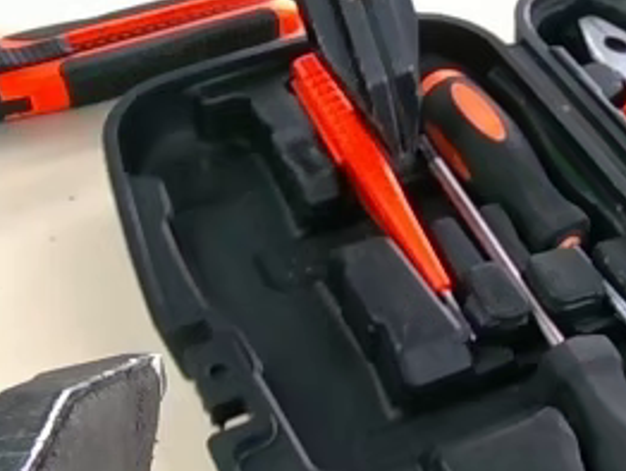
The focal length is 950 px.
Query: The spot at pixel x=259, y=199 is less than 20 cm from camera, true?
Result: No.
